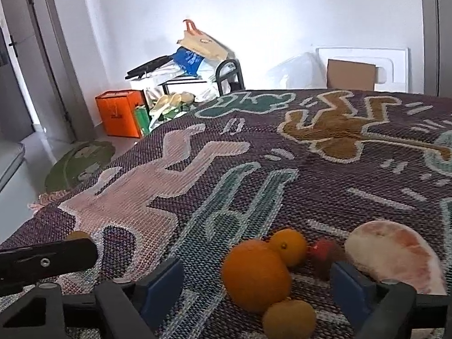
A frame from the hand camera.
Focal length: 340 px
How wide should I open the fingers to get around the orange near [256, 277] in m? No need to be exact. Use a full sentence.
The span of the orange near [256, 277] from edge to edge is 0.03m.
